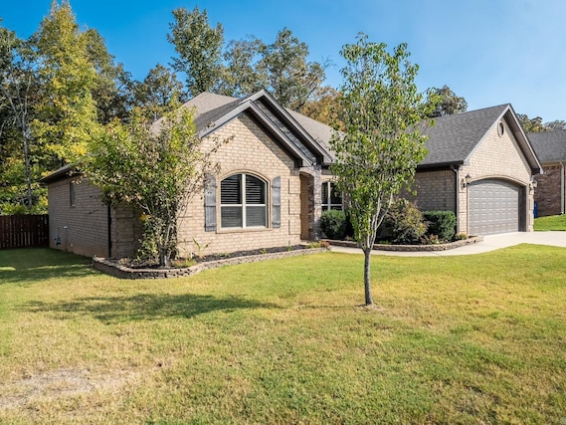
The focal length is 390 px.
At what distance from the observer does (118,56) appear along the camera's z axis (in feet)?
112

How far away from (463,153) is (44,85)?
983 inches

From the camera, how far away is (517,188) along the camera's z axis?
19419mm

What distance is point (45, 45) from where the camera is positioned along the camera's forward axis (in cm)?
2335

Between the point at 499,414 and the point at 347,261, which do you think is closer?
the point at 499,414

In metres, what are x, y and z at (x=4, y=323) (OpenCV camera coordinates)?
(-3.96, 1.58, 5.58)

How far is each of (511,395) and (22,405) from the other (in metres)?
4.20

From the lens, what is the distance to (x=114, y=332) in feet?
16.9

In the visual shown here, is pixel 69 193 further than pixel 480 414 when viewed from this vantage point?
Yes

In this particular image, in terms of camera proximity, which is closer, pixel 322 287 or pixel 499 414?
pixel 499 414

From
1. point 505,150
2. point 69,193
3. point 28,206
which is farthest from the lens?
point 28,206

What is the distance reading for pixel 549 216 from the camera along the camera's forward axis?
24.0 meters

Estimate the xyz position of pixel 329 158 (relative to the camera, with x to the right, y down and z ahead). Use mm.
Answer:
(1725, -1981, 14530)

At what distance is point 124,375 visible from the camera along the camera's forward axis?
392 cm

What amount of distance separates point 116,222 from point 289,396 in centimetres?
895

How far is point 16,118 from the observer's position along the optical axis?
24733 mm

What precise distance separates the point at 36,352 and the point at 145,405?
2038 millimetres

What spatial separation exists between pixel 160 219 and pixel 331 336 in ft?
19.6

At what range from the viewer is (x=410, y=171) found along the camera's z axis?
6.00 meters

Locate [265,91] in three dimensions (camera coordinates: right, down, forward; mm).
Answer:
(-574, -3885, 12600)

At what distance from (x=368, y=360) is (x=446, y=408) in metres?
1.03

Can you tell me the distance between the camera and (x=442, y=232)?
1427 cm

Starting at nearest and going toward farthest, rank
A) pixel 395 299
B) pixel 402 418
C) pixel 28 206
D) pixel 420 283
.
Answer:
pixel 402 418 < pixel 395 299 < pixel 420 283 < pixel 28 206
